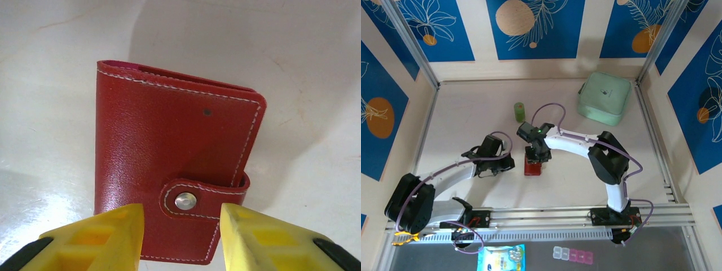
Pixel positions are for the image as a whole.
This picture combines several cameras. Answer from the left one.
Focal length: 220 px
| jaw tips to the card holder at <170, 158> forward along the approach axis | 1.5 centimetres. |
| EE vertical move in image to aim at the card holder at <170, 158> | Up. |
